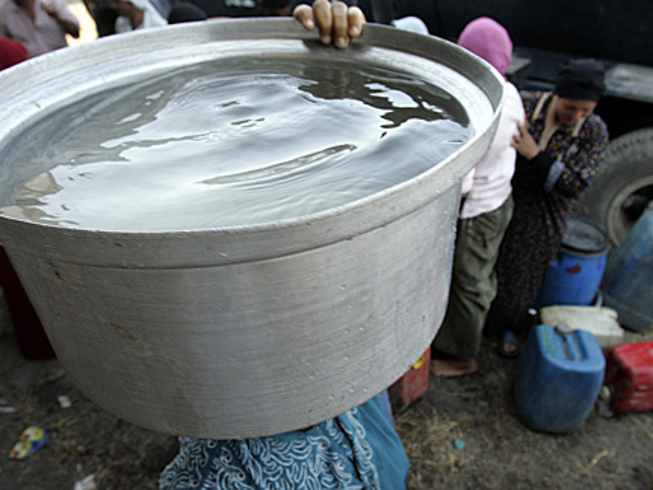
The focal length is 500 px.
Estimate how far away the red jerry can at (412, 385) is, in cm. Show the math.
Edges: (430, 347), (395, 414)
True size ≈ 44.1 cm
Size in the image = √((430 − 395)² + (414 − 347)²) = 76 px
Depth = focal length × true size ÷ size in the image = 500 × 44.1 ÷ 76 = 290.1 cm
